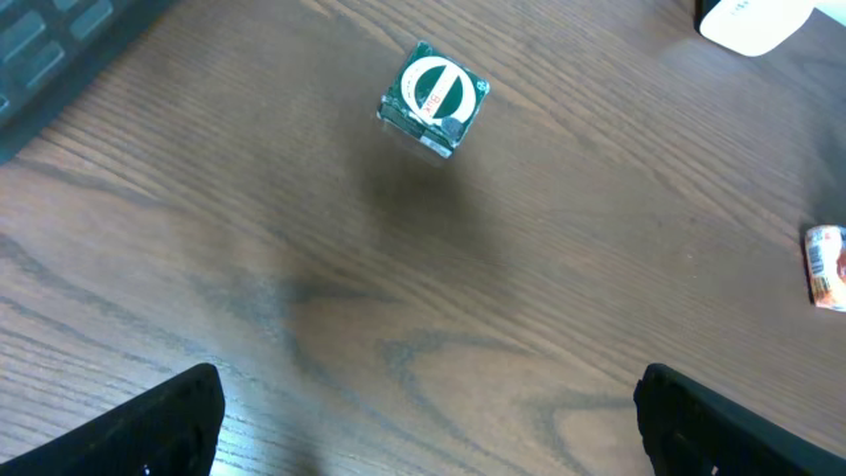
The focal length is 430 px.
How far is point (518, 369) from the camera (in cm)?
30.1
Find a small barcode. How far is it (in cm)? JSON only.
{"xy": [814, 258], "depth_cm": 40.8}
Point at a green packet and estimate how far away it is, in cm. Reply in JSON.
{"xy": [432, 98], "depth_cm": 30.5}
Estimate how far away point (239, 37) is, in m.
0.30
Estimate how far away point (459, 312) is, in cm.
29.8
